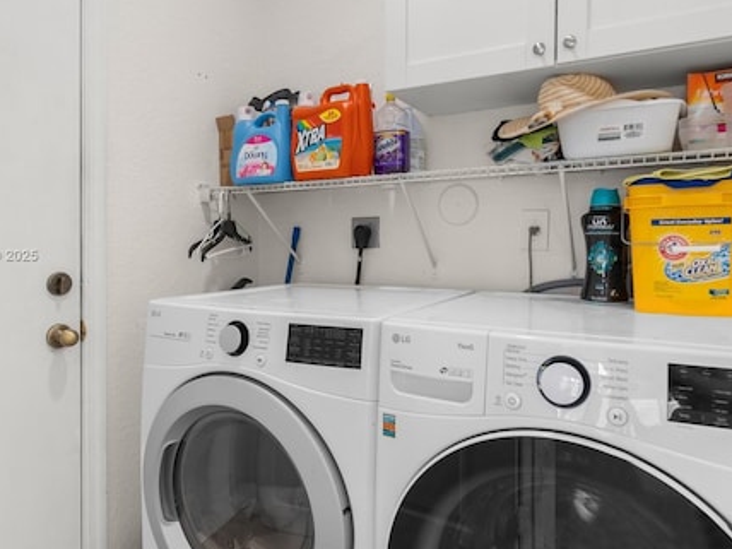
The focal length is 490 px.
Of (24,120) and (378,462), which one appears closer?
(378,462)

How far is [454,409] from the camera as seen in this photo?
0.92 m

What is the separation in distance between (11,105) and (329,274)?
1.18 m

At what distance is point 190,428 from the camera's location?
4.30 ft

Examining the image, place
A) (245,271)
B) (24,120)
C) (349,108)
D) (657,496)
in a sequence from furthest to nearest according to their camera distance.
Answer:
(245,271)
(349,108)
(24,120)
(657,496)

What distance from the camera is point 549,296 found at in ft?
5.02

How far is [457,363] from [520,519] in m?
0.29

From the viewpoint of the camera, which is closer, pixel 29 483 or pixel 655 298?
pixel 655 298

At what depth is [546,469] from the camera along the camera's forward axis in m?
0.86

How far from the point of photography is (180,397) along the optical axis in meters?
1.26

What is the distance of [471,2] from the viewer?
1.33 m

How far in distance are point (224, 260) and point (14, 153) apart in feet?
2.83

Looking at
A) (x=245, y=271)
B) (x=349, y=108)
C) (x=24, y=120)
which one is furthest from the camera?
(x=245, y=271)

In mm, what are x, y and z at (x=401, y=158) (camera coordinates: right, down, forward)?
(118, -394, 1655)

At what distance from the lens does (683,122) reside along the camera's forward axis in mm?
1273

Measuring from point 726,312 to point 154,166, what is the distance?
69.0 inches

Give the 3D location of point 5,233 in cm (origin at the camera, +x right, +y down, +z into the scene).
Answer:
(-99, -11, 135)

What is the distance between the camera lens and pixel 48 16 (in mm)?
1419

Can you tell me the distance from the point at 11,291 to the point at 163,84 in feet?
2.87

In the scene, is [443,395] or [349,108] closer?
[443,395]

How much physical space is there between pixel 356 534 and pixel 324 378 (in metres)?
0.32

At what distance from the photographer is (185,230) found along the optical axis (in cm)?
189

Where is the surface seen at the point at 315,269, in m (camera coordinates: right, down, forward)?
(-0.21, -0.02, 2.09)
